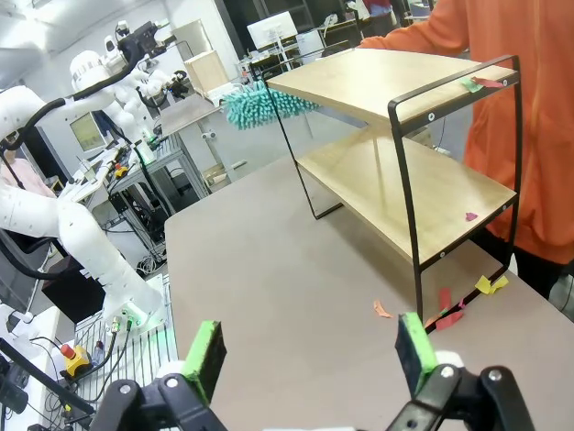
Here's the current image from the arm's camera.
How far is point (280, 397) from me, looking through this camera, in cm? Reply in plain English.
Point (280, 397) appears at a camera distance of 45.9 cm.
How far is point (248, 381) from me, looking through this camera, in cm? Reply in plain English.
Point (248, 381) appears at a camera distance of 50.0 cm.
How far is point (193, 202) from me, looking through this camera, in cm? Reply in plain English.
Point (193, 202) appears at a camera distance of 291.1 cm.
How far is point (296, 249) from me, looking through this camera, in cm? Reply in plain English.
Point (296, 249) appears at a camera distance of 72.1 cm.
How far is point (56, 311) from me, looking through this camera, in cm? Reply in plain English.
Point (56, 311) appears at a camera distance of 94.8 cm.
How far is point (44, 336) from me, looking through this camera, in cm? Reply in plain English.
Point (44, 336) appears at a camera distance of 83.5 cm.
